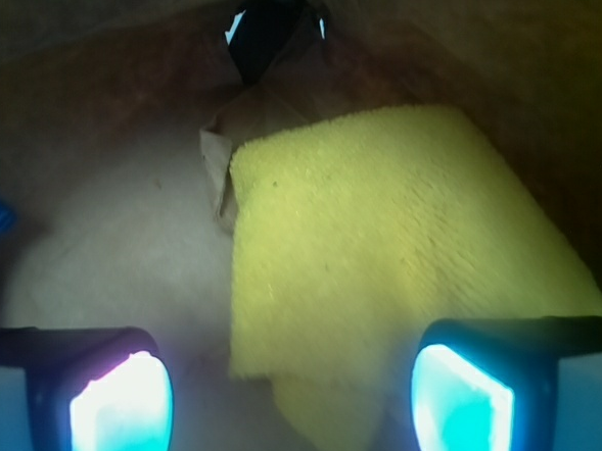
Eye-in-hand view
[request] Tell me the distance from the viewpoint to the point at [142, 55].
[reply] roughly 10.7 centimetres
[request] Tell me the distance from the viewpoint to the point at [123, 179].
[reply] roughly 11.6 centimetres
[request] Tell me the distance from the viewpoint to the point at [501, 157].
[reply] roughly 10.4 centimetres
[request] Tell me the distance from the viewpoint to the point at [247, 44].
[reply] roughly 11.9 centimetres
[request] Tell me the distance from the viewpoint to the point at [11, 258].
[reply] roughly 10.4 centimetres
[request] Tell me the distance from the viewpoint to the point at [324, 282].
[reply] roughly 8.8 centimetres
